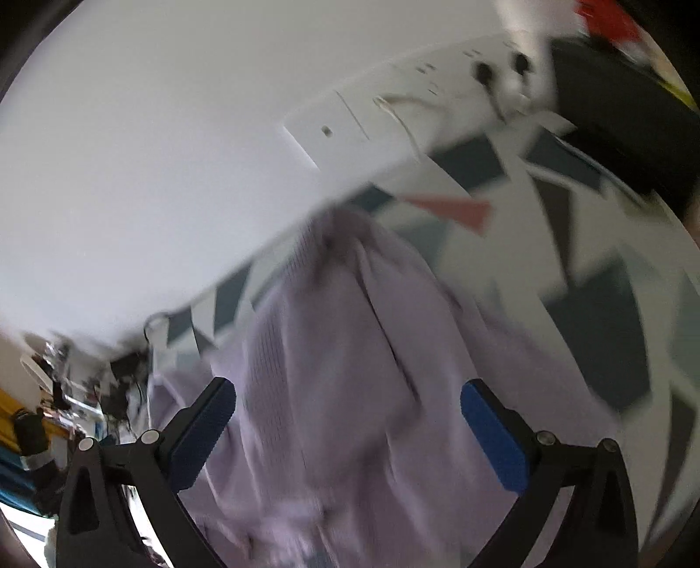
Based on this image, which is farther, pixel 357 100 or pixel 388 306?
pixel 357 100

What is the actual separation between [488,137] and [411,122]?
4.59 inches

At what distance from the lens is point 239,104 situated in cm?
25.7

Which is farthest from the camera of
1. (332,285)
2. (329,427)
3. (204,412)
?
(332,285)

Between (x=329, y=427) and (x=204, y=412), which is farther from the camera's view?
(x=329, y=427)

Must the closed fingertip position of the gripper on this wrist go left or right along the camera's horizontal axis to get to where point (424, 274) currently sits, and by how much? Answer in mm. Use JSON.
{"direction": "right", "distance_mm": 62}

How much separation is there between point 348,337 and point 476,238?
0.547ft

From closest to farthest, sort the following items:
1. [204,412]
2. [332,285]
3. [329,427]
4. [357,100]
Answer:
[204,412], [329,427], [332,285], [357,100]

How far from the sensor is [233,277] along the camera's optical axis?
0.458 m

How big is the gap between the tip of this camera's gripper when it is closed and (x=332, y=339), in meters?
0.073

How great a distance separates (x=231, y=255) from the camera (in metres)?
0.455

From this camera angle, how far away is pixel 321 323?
0.678 feet

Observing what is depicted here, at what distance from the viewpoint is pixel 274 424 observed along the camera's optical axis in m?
0.180

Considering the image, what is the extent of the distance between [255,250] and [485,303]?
385 millimetres

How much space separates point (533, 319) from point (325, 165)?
339mm

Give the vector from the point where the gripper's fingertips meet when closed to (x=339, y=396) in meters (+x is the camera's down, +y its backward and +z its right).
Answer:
(0.033, -0.052, -0.006)

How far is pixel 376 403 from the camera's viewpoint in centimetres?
18.1

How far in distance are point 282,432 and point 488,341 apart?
0.170 m

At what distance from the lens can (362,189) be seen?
1.251 ft

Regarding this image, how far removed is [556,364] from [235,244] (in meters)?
0.480

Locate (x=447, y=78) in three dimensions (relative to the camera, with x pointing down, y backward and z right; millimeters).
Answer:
(-313, -267, 144)

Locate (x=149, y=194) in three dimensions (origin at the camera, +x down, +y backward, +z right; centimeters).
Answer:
(-15.9, -31.0, -30.4)

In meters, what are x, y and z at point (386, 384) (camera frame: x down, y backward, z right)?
(0.063, -0.186, 0.028)

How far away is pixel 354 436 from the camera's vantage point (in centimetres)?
17.2

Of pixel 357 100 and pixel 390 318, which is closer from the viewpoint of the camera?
pixel 390 318

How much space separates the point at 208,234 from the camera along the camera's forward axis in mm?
410

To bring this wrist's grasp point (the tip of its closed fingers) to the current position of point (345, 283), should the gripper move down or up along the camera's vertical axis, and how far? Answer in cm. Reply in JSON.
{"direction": "up", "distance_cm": 4.8}
